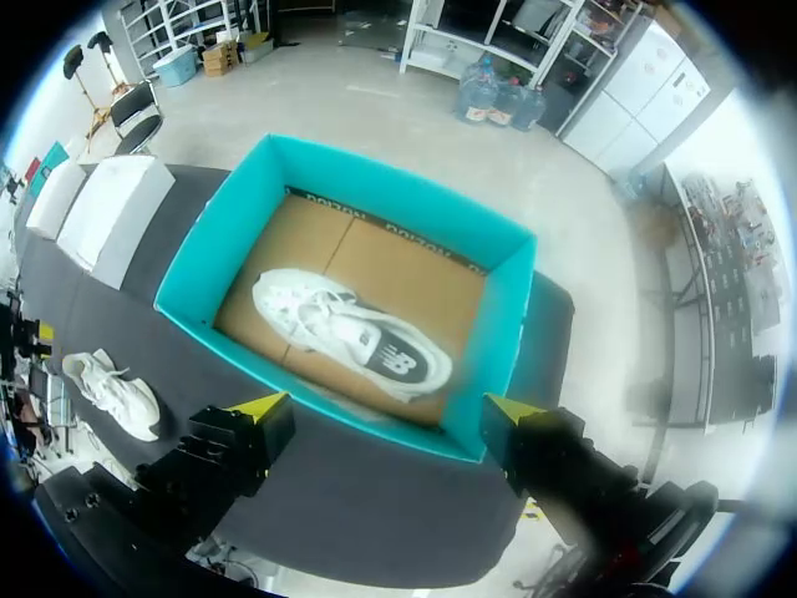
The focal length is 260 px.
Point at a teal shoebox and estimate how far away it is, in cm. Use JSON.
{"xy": [443, 218], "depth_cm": 35.2}
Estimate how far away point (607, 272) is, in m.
1.44
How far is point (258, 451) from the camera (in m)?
0.07
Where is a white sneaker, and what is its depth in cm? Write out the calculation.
Location: (311, 310)
Opposite edges: (336, 360), (364, 305)
Size in the image = √((364 − 336)² + (360 − 305)²) = 62 px
Real size ≈ 7.4 cm
Depth = focal length × real size / size in the image = 260 × 7.4 / 62 = 31.0 cm
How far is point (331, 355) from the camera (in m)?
0.30
